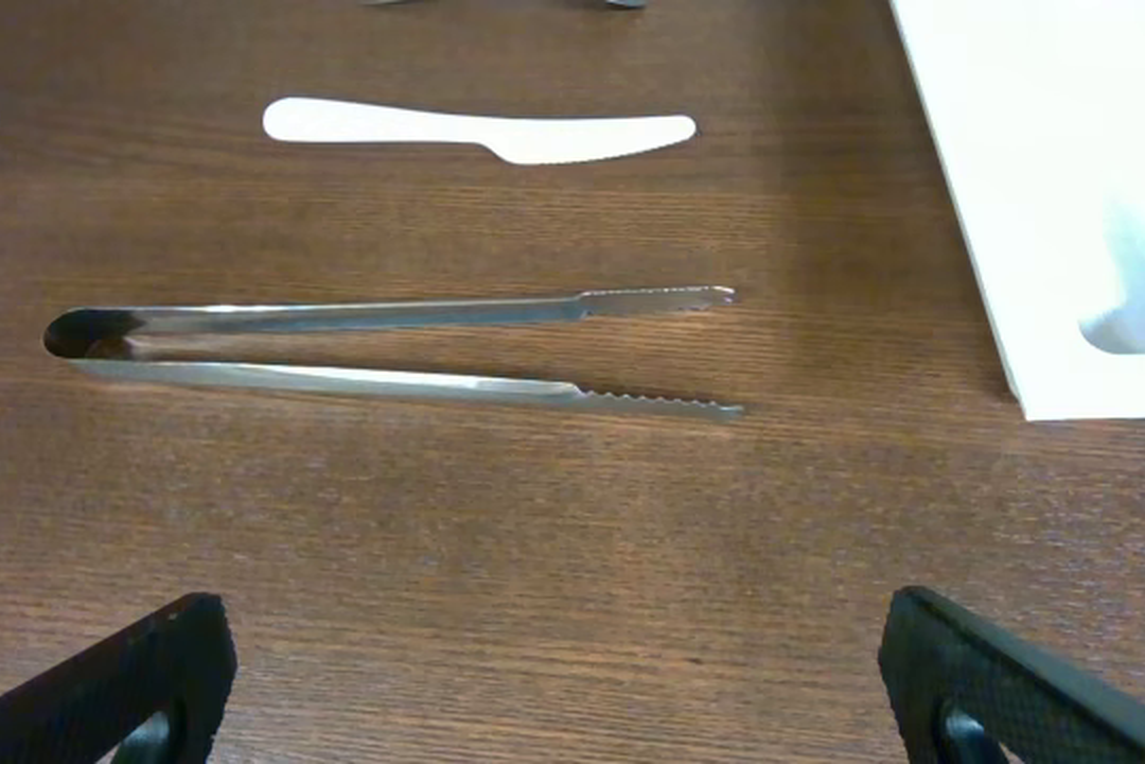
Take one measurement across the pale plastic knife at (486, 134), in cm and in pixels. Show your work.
Real span ≈ 17.2 cm
Opposite edges: (263, 124), (676, 143)
Span in pixels = √((676 − 263)² + (143 − 124)²) = 413 px
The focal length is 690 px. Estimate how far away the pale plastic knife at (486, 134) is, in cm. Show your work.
Depth = focal length × real span / span in pixels = 690 × 17.2 / 413 = 28.7 cm
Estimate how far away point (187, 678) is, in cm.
8.5
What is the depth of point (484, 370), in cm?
22.4
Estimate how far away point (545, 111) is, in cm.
27.4
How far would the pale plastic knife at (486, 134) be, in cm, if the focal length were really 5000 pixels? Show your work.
Depth = focal length × real span / span in pixels = 5000 × 17.2 / 413 = 208.2 cm
